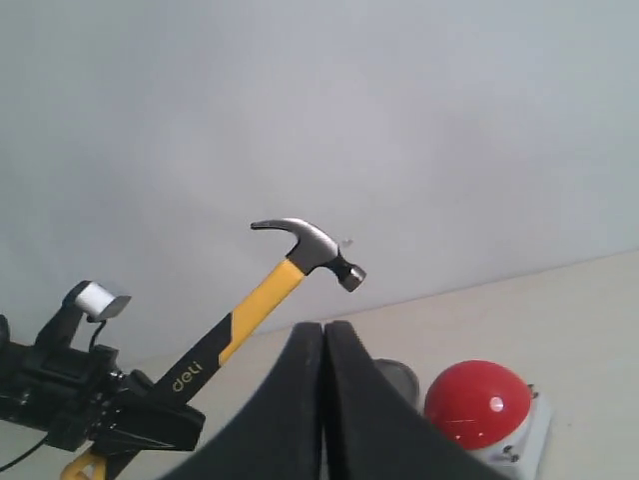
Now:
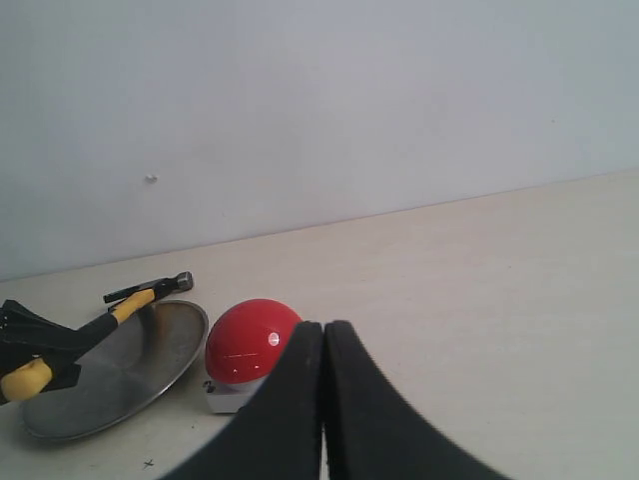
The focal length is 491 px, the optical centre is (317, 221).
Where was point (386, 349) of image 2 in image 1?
[631, 419]
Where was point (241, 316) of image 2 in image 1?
[457, 379]
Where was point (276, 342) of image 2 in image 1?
[499, 408]
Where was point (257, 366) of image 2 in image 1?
[481, 433]
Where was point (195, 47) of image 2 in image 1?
[380, 117]
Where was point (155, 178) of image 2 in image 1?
[350, 241]
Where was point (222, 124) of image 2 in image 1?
[410, 183]
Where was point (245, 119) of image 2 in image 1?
[432, 176]
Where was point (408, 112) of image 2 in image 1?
[619, 145]
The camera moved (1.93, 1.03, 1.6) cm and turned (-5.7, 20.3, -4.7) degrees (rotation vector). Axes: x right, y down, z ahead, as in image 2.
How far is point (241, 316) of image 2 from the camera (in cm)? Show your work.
In image 1: (457, 379)
Lens distortion: small
Without the rotation = (457, 379) rotated by (5.7, -20.3, 4.7) degrees = (267, 326)
Parallax in x = 267 - 241 = 26 px
Pixels from centre = 267 - 317 = -50 px
Depth = (focal length * move right - pixels from centre * move ahead) / parallax = (491 * 1.93 - (-50) * 1.6) / 26 = (947.63 - (-80)) / 26 = 1027.63 / 26 = 39.5 cm
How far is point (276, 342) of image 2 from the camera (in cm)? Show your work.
In image 1: (499, 408)
Lens distortion: small
Without the rotation = (499, 408) rotated by (5.7, -20.3, 4.7) degrees = (302, 351)
Parallax in x = 302 - 276 = 26 px
Pixels from centre = 302 - 317 = -15 px
Depth = (focal length * move right - pixels from centre * move ahead) / parallax = (491 * 1.93 - (-15) * 1.6) / 26 = (947.63 - (-24)) / 26 = 971.63 / 26 = 37.4 cm
